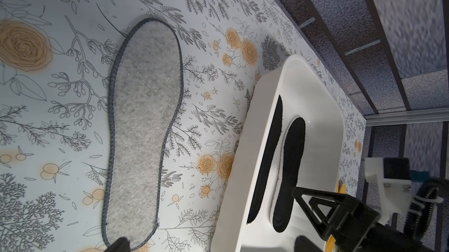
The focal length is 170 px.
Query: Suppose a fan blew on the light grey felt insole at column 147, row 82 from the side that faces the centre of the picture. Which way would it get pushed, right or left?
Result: left
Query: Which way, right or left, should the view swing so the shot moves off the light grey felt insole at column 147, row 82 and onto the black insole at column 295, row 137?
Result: right
